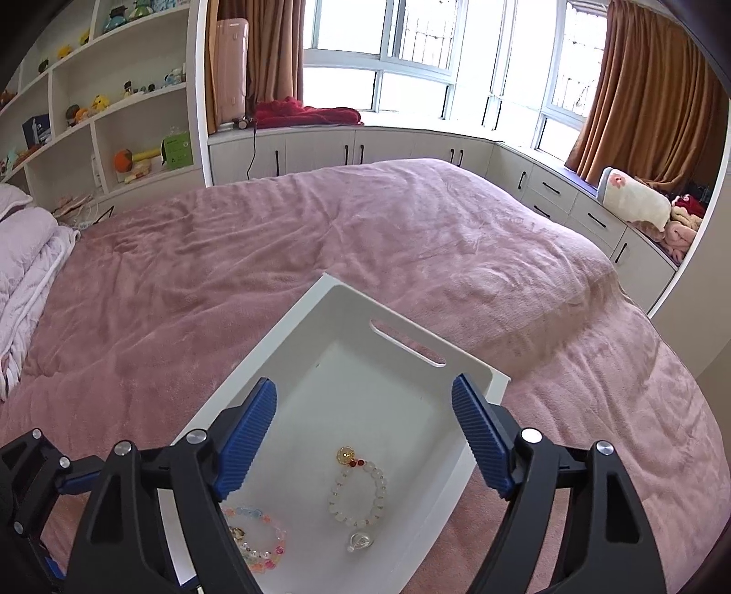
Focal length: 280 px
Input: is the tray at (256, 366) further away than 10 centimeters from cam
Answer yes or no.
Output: yes
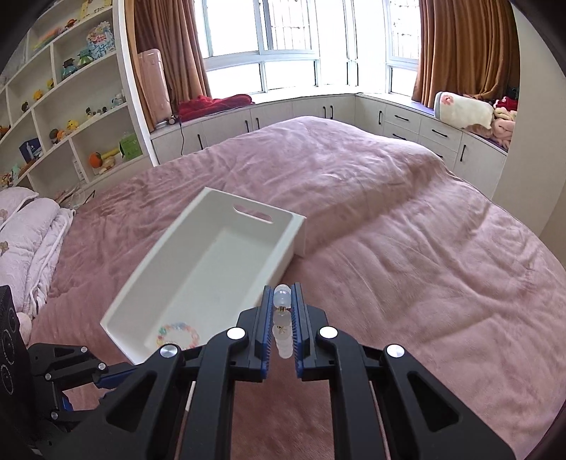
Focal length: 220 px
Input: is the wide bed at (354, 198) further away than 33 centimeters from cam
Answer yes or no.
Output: yes
